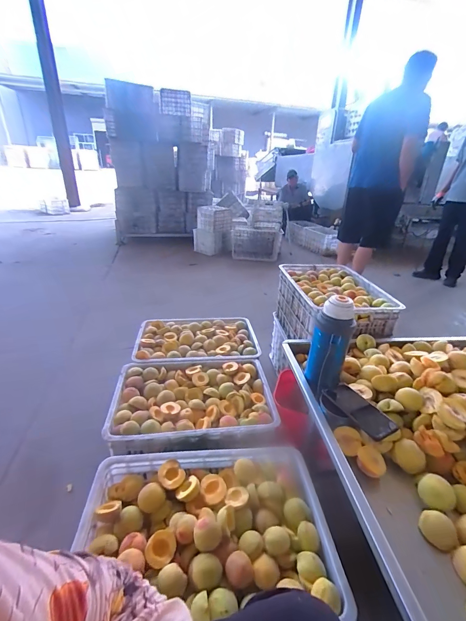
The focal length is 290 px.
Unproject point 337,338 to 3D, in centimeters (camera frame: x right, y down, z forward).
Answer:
(25.6, 6.8, 71.1)

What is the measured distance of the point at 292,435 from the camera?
88.1 cm

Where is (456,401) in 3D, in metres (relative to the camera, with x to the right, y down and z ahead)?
(0.516, 0.212, 0.672)

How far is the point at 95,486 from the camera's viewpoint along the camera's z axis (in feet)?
2.249

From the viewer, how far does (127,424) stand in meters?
0.856

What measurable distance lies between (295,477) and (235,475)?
15.9 cm

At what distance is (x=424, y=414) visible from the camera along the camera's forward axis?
2.250 ft

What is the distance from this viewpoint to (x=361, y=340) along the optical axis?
1.002 m

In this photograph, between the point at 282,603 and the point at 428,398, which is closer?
the point at 282,603

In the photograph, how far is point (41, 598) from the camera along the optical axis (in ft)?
0.702

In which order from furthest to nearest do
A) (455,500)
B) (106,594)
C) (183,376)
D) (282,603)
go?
(183,376) > (455,500) > (282,603) > (106,594)

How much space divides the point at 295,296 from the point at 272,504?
2.551 feet

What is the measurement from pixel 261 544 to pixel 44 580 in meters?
0.526

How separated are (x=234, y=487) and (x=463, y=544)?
18.01 inches

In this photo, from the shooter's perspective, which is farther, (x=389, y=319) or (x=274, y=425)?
(x=389, y=319)

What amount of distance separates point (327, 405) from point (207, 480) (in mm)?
355

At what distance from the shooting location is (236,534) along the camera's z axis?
0.647m

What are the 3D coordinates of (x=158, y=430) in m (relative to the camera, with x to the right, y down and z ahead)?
(-0.221, 0.356, 0.861)

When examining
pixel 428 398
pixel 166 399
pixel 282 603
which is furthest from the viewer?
pixel 166 399

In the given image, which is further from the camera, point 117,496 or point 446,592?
point 117,496

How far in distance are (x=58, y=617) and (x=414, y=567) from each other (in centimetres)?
55.1

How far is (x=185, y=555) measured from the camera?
2.054ft

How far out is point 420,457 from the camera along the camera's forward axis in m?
0.622
